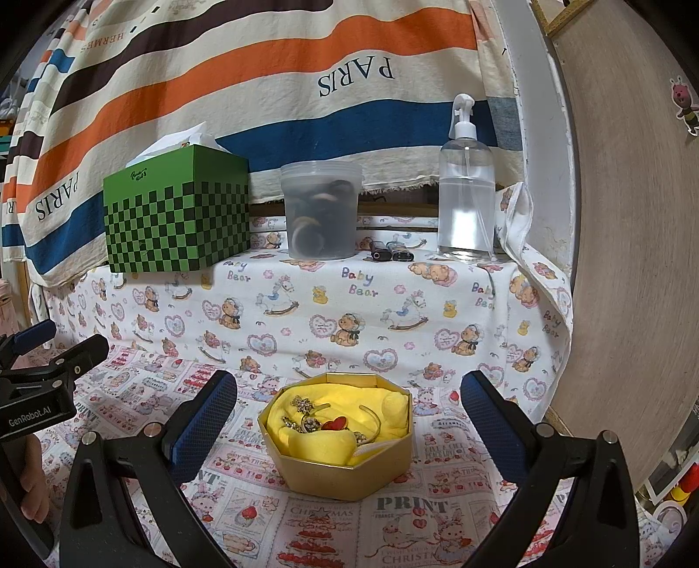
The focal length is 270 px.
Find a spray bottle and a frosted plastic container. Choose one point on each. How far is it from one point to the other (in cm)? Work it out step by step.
Spray bottle: pixel (467, 170), depth: about 26.7 cm
Frosted plastic container: pixel (321, 192), depth: about 26.0 cm
Offset in the image plane: about 17.0 cm
Depth offset = 26.7 - 26.0 = 0.7 cm
Straight-line distance = sqrt(offset in the image plane^2 + depth offset^2) = sqrt(17.0^2 + 0.7^2) = 17.0 cm
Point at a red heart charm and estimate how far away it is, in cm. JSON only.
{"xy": [333, 424], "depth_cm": 21.2}
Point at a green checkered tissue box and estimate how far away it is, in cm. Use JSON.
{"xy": [175, 209], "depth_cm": 22.7}
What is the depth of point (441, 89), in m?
0.263
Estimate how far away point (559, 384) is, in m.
0.236
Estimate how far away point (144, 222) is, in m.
0.233
